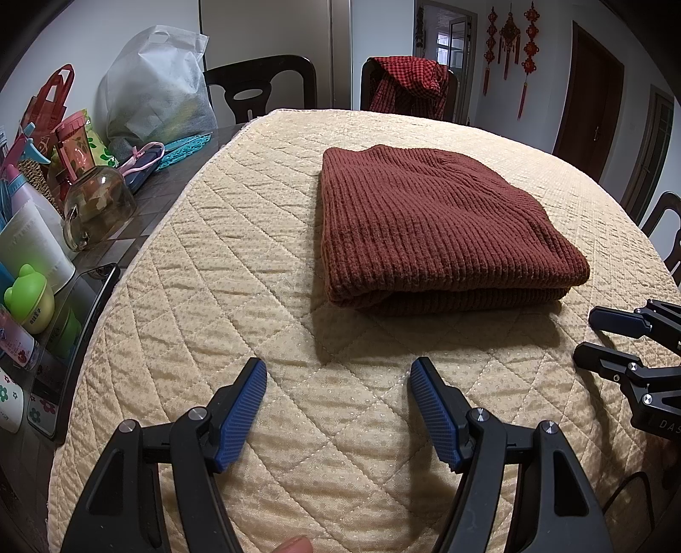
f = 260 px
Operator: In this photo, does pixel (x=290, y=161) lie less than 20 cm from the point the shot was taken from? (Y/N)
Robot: N
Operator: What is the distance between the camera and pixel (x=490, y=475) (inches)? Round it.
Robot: Looks like 2 in.
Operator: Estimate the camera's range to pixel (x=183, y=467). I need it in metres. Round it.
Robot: The depth is 0.05 m.
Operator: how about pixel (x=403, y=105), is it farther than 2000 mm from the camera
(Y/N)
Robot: N
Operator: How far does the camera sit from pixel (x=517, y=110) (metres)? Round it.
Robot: Approximately 1.73 m.
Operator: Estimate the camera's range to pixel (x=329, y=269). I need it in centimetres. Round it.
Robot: Depth: 13 cm.
